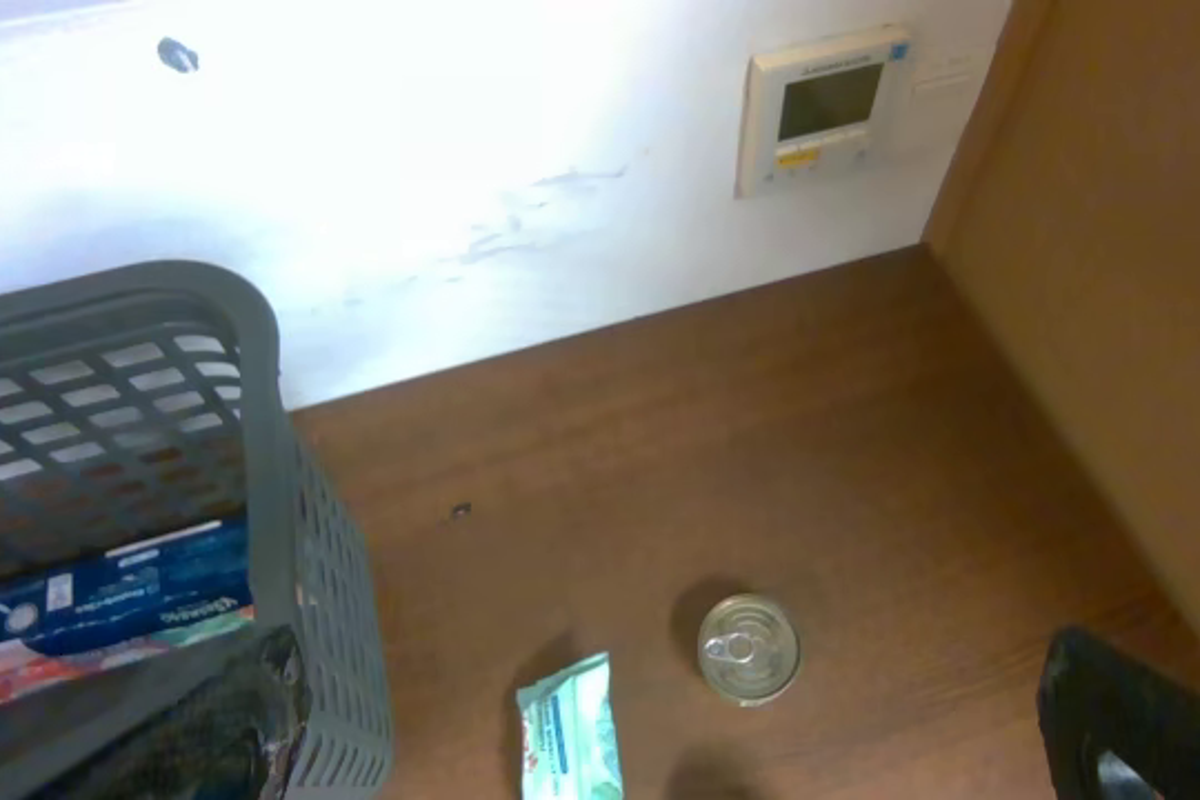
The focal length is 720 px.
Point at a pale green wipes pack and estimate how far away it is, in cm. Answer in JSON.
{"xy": [567, 725], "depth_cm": 48.5}
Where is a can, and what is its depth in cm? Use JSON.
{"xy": [752, 652], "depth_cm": 52.2}
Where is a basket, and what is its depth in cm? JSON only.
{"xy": [138, 443], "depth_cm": 45.2}
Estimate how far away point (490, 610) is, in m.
0.566
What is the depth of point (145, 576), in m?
0.469
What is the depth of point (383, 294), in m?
0.576
